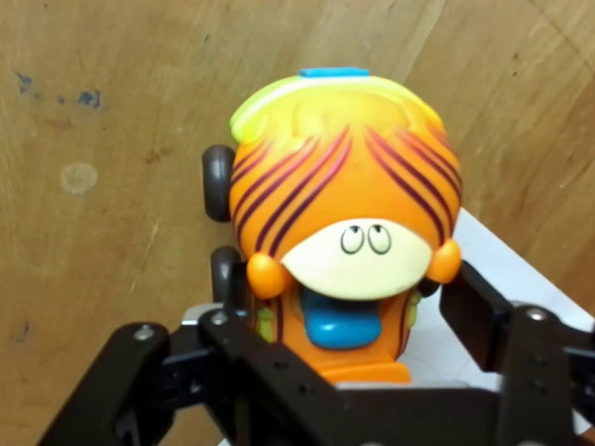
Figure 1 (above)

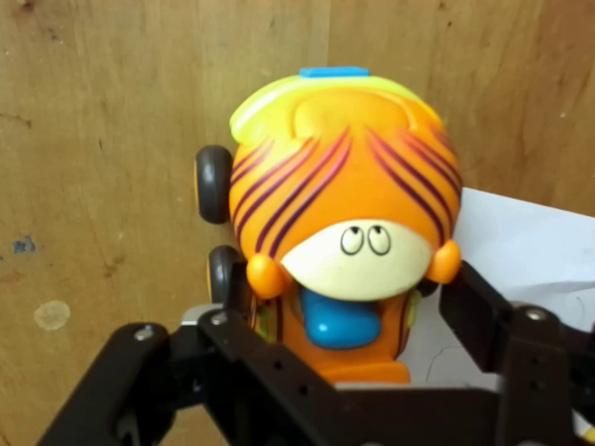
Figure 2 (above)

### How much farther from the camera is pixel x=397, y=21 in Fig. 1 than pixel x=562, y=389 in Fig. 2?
10.7 cm

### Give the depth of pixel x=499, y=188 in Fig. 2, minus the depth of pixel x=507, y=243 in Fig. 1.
-4.2 cm

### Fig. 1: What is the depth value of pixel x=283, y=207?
About 13.2 cm

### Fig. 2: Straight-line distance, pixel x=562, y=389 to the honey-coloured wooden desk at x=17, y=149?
About 18.1 cm

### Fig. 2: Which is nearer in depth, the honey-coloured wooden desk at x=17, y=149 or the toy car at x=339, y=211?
The toy car

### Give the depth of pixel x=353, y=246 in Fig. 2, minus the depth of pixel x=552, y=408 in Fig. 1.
4.9 cm

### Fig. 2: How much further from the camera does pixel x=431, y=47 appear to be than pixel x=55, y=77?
About 2.5 cm

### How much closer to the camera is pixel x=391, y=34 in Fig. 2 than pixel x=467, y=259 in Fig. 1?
8.4 cm

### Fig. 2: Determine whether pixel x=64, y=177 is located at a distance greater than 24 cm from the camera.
No

